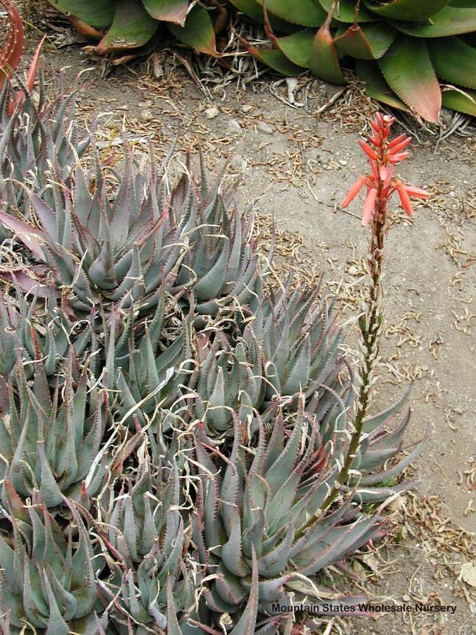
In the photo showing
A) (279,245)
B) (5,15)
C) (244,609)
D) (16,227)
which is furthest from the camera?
(5,15)

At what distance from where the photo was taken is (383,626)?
2.12 m

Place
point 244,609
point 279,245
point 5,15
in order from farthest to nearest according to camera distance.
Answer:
1. point 5,15
2. point 279,245
3. point 244,609

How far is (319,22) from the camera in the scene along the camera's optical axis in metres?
3.66

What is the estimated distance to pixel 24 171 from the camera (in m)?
2.42

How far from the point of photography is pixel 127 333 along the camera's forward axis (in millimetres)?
2053

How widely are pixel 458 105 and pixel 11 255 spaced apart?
2.46 m

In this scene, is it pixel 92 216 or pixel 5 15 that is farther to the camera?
pixel 5 15

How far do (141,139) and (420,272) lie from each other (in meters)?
1.36

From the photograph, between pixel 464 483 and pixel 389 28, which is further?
pixel 389 28

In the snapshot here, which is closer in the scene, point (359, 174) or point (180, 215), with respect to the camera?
point (180, 215)

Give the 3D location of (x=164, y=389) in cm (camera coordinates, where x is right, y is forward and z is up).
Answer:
(-20, 205, -20)

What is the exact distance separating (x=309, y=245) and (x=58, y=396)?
1.50 metres

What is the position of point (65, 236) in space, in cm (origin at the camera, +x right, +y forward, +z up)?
(-49, 212, 23)

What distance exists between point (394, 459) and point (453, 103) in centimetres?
207

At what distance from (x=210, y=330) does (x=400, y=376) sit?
942 mm

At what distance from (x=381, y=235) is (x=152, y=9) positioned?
8.86 ft

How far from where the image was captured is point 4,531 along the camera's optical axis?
5.79 ft

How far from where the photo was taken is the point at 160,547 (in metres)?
1.74

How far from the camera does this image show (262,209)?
3.33 m

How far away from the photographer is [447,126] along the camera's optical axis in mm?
3732

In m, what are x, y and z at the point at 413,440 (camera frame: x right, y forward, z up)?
(0.61, 2.59, -0.43)

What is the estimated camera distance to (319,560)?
6.01 ft
